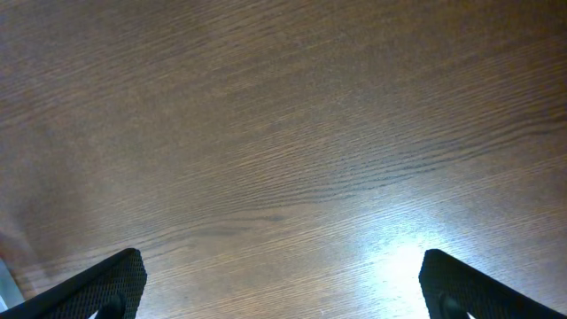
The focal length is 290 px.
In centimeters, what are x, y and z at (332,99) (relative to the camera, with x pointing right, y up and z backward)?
(4.8, 5.5, -26.9)

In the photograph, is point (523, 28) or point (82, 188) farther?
point (82, 188)

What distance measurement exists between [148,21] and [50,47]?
0.321 ft

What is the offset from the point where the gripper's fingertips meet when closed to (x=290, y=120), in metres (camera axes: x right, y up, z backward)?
(0.009, 0.070, -0.179)

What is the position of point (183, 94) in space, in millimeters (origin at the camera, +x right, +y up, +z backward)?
(-92, 61, -272)

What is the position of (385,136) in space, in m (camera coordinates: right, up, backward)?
(0.100, 0.020, -0.274)

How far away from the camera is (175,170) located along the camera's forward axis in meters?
0.29

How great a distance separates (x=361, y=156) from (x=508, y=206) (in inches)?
6.14

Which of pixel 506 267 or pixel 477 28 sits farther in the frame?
pixel 506 267

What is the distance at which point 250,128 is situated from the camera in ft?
0.91

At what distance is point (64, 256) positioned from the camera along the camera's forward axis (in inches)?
12.12

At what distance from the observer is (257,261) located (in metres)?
0.30

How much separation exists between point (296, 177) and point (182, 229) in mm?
129

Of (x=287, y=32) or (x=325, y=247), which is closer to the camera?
(x=287, y=32)

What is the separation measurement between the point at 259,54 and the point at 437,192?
0.714ft

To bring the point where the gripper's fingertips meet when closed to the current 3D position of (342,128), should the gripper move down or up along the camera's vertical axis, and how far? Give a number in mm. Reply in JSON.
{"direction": "up", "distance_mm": 64}

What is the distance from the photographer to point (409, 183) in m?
0.28

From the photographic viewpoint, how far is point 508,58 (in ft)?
0.84

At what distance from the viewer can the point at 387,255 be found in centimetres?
29.6

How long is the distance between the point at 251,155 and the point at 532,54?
27.2cm

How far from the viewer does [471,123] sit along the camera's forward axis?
0.882ft

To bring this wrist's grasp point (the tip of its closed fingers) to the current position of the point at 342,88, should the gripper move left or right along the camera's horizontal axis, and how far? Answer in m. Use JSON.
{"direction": "right", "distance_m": 0.057}

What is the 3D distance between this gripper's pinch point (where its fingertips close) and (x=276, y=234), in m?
0.20

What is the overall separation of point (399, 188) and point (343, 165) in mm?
60

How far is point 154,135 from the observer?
11.05 inches
